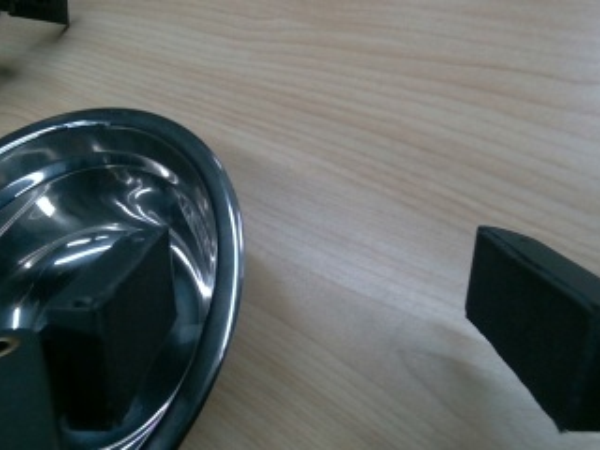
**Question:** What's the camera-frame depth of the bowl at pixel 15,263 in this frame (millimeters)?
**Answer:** 158mm

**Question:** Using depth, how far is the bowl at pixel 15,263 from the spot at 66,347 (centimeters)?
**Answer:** 12.1cm

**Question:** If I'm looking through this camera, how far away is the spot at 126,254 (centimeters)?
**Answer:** 8.0cm

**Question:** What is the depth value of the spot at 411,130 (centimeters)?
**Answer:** 16.7cm

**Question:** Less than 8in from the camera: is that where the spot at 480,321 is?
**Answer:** Yes

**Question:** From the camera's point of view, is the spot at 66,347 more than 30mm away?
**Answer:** Yes

